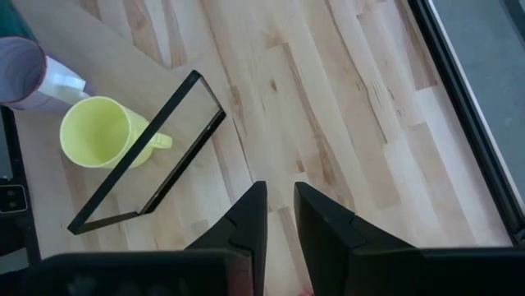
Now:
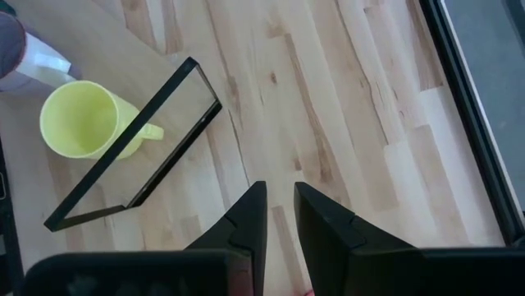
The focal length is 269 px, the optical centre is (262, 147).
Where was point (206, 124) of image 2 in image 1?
[211, 132]
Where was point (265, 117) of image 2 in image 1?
[267, 123]
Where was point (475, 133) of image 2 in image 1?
[472, 129]
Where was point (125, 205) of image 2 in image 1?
[139, 212]
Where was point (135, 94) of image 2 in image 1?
[145, 106]
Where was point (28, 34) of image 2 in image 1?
[48, 58]
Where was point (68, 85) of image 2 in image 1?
[84, 101]
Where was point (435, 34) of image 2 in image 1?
[427, 36]
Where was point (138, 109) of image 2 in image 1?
[148, 121]
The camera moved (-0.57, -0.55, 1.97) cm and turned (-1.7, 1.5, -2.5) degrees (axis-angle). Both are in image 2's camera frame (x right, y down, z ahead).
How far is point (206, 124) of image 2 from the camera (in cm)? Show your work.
Same point in image 1: (211, 132)
Lens distortion: small
With the camera's turn undone = (211, 132) rotated by (1.7, -1.5, 2.5) degrees = (204, 121)
Shift in y = 121 - 124 = -3 px, too small to triangulate
Estimated depth ≈ 42.6 cm
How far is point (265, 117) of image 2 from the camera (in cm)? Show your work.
Same point in image 1: (267, 123)
Lens distortion: small
With the camera's turn undone = (267, 123) rotated by (1.7, -1.5, 2.5) degrees = (261, 115)
Shift in x = 261 - 265 = -4 px, too small to triangulate
Estimated depth ≈ 42.9 cm
